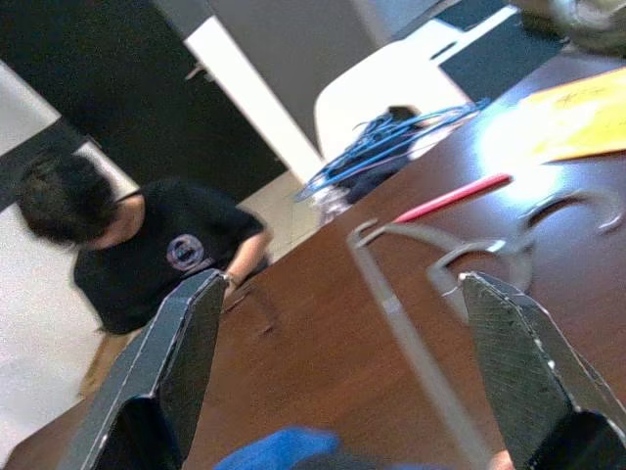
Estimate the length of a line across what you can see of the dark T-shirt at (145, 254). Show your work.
True size ≈ 40.4 cm
Edges: (87, 295), (227, 197)
Size in the image = √((227 - 87)² + (295 - 197)²) = 171 px
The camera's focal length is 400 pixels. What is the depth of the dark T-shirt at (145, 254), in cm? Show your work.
Distance from the camera = focal length × true size / size in the image = 400 × 40.4 / 171 = 94.5 cm
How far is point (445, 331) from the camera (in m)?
0.319
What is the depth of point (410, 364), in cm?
31.8
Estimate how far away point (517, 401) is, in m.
0.081
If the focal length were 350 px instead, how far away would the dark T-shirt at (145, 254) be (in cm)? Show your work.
Distance from the camera = focal length × true size / size in the image = 350 × 40.4 / 171 = 82.7 cm
